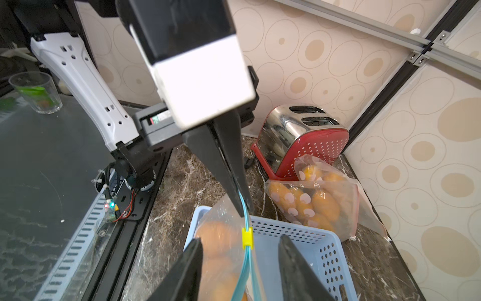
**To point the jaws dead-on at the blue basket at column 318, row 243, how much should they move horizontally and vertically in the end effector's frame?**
Right by 7.7 inches, then down by 11.9 inches.

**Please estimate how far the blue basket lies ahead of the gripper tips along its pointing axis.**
8.7 inches.

